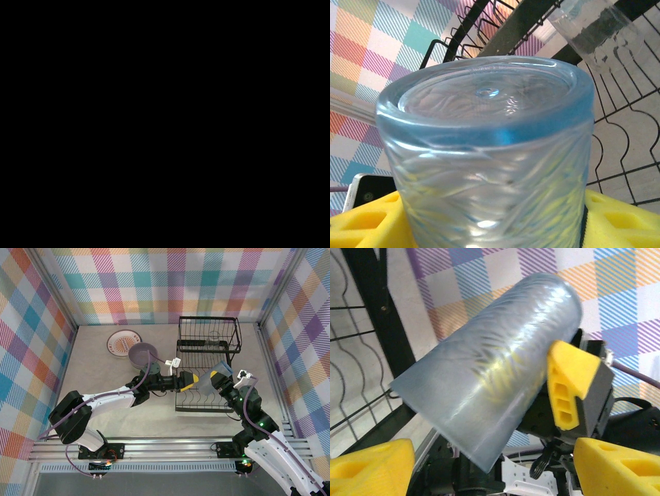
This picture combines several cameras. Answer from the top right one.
Q: Is the tumbler seen at (484,155) further away from the camera than pixel (371,39)? Reply YES or NO.
A: NO
Q: Checking: how far is pixel (521,34) from my camera right now? (in cm) Roughly is fine.
A: The depth is 15 centimetres.
Q: How far from the tumbler seen at (484,155) is pixel (521,34)? (in cm) Roughly is fine.
A: Around 12 centimetres.
Q: Depth ordering question: pixel (536,144) in front of pixel (604,150) relative to the camera? Reply YES or NO.
A: YES
Q: Could you check if pixel (598,137) is closer to the camera than 15 centimetres? Reply YES or NO.
A: NO
